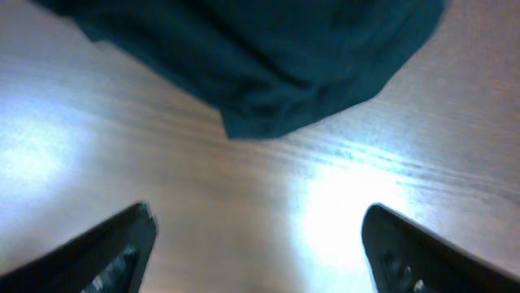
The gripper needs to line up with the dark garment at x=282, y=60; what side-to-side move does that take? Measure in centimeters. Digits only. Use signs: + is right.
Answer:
1.7
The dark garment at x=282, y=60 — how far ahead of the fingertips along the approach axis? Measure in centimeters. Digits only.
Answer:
13.3
